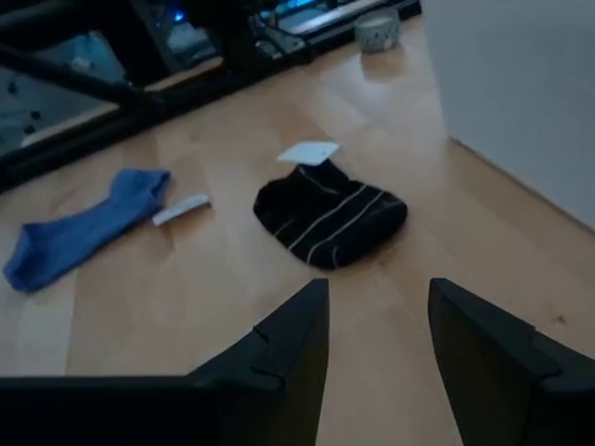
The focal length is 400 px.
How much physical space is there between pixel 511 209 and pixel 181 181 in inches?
12.39

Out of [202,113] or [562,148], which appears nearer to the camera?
[562,148]

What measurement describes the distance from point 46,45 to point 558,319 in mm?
953

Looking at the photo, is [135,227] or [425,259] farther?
[135,227]

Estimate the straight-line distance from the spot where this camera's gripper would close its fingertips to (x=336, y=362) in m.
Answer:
0.129

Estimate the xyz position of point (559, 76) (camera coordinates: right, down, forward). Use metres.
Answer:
(0.136, -0.077, 0.195)

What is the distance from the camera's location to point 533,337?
0.222ft

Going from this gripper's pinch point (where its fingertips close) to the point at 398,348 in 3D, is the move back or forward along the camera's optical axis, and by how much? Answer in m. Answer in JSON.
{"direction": "forward", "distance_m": 0.108}

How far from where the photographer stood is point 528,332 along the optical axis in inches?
2.73

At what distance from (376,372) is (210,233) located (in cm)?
19.3

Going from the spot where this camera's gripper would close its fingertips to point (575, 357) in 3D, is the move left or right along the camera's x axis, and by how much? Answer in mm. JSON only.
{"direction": "right", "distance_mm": 22}

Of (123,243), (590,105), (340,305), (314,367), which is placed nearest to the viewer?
(314,367)

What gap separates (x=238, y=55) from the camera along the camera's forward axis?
560 mm

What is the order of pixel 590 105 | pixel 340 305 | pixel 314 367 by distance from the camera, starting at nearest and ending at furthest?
pixel 314 367
pixel 590 105
pixel 340 305

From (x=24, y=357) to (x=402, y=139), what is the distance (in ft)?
1.125

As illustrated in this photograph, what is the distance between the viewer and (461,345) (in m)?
0.079

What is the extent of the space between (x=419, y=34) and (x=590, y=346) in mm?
478

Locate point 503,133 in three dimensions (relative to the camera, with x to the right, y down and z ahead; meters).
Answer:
(0.143, -0.062, 0.265)

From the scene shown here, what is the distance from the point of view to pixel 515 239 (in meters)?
0.242

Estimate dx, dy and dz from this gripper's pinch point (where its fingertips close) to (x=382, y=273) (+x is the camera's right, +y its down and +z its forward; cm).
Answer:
(3.3, 1.4, 15.0)

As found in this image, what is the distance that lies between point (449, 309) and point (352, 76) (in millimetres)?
462

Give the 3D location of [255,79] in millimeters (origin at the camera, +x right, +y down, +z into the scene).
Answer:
(-57, -201, 575)

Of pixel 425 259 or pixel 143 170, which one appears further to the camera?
pixel 143 170

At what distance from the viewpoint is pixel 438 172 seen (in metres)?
0.313

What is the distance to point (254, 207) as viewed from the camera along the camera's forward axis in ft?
1.100

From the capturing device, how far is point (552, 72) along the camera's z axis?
198 millimetres

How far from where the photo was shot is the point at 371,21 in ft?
1.718
